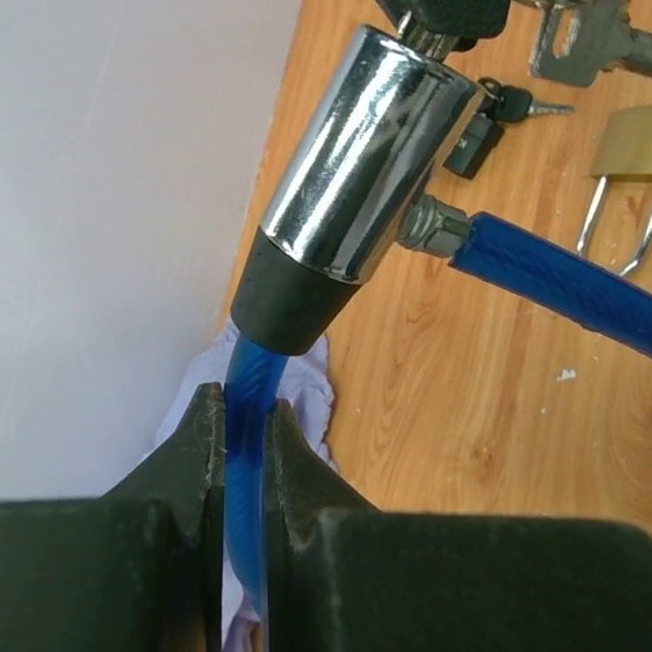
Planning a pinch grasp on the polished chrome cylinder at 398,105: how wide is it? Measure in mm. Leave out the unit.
24
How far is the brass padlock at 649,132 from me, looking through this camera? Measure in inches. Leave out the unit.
14.4
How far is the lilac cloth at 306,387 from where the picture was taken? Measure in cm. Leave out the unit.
56.5
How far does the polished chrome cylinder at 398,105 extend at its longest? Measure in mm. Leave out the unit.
39
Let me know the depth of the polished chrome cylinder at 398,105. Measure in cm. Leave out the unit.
9.5
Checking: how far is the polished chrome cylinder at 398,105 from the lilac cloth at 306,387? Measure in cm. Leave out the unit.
48.0
